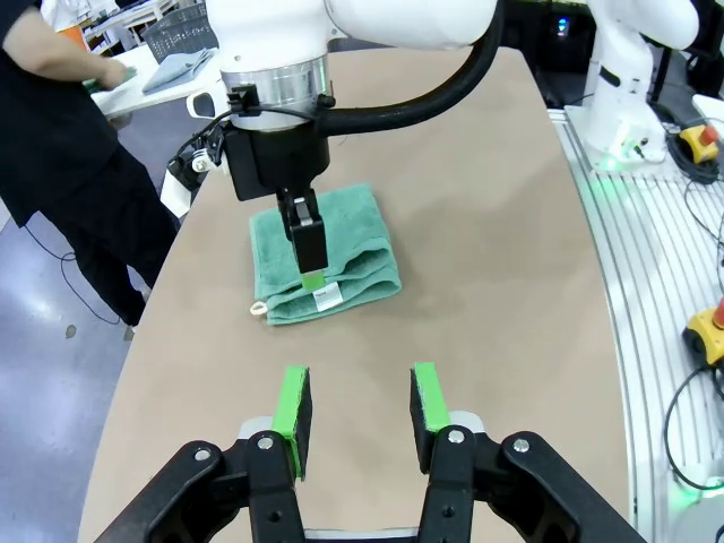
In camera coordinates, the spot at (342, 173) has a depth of 61.3 centimeters.
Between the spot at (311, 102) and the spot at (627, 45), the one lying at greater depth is the spot at (627, 45).
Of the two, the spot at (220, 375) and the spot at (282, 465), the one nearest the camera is the spot at (282, 465).
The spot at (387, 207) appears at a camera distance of 55.9 centimeters.
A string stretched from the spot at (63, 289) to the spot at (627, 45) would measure 254.7 centimeters.
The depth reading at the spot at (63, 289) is 185.5 centimeters.
